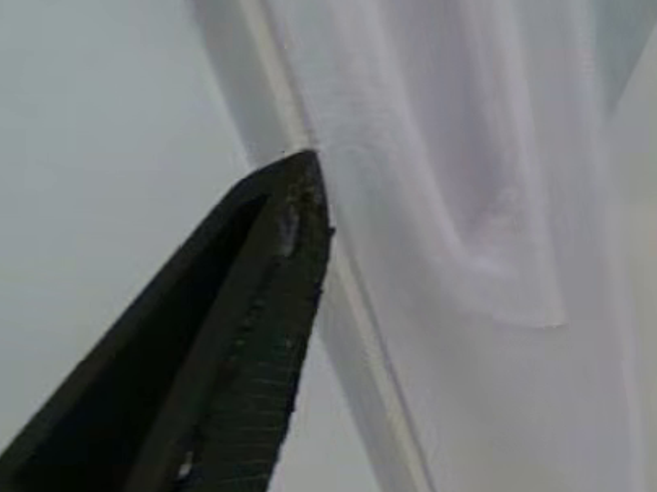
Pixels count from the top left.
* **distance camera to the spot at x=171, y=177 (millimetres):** 152
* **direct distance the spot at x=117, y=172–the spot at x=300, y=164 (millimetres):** 37
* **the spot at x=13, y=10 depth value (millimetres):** 142
